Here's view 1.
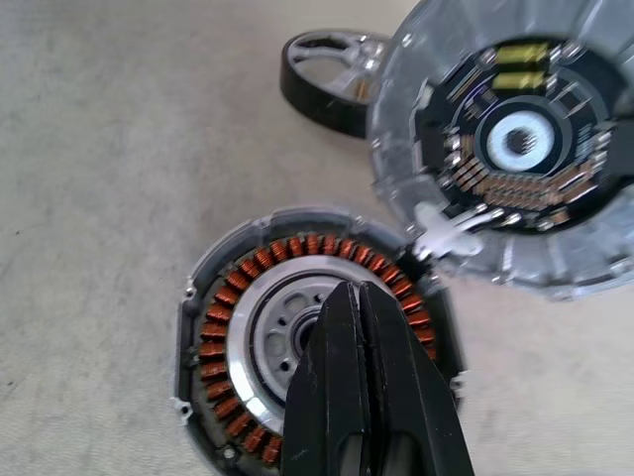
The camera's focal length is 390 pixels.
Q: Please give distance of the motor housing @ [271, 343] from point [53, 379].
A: 6.0 centimetres
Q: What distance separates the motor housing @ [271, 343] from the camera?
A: 10.1 centimetres
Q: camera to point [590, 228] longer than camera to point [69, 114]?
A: no
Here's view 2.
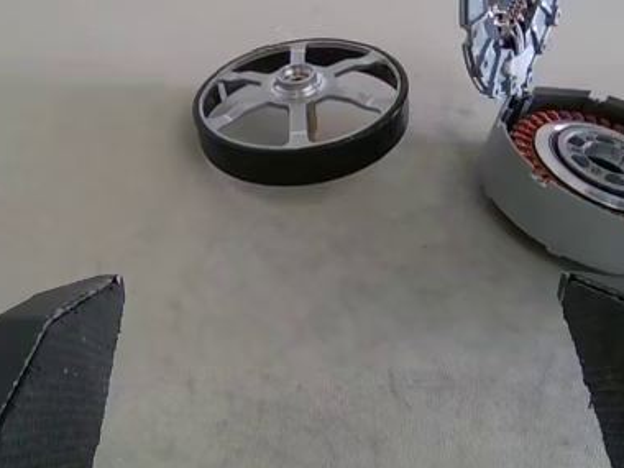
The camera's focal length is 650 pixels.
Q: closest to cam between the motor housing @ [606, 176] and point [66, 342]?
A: point [66, 342]
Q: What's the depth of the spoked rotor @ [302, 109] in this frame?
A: 19.4 centimetres
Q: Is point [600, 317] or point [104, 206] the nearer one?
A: point [600, 317]
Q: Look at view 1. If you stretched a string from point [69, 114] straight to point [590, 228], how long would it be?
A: 17.2 centimetres
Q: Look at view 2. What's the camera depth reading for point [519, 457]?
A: 15.0 centimetres
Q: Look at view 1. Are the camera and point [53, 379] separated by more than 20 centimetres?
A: no
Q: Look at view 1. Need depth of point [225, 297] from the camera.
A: 10.2 centimetres
